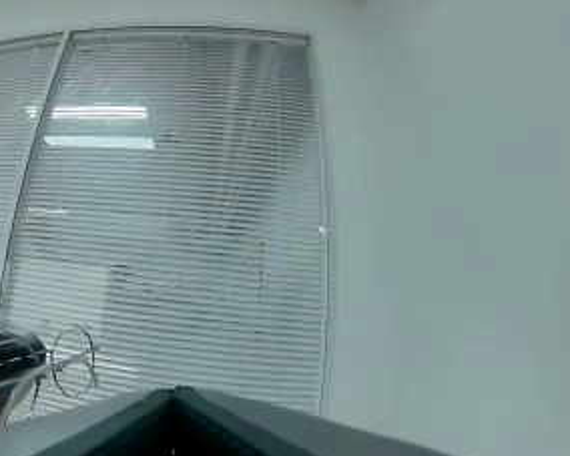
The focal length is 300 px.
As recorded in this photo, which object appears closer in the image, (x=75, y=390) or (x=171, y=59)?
(x=75, y=390)

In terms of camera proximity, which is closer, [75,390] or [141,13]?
[75,390]

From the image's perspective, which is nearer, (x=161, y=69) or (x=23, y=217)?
(x=23, y=217)

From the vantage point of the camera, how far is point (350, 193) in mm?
1007

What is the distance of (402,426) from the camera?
29.48 inches

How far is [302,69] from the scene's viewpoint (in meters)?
1.178

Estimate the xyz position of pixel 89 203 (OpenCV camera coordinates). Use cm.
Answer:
(-59.9, -8.2, 80.4)

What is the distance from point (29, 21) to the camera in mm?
915

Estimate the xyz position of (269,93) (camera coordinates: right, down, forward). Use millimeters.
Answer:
(-36, -499, 1103)

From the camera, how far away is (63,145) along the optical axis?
32.59 inches

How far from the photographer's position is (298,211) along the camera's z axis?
3.240ft

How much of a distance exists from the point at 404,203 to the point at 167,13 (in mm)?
1177

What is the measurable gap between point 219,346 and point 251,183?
1.671 feet

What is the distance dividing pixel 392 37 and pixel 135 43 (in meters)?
0.989

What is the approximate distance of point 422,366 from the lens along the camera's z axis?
75.7cm

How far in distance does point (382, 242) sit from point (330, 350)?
36.0 cm

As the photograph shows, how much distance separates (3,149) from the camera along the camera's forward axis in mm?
755

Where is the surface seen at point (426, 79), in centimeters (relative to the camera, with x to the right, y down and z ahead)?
(44.4, -43.3, 89.3)

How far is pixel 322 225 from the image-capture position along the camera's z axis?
3.252 ft

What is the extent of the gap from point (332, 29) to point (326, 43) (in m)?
0.100

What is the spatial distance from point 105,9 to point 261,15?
695mm
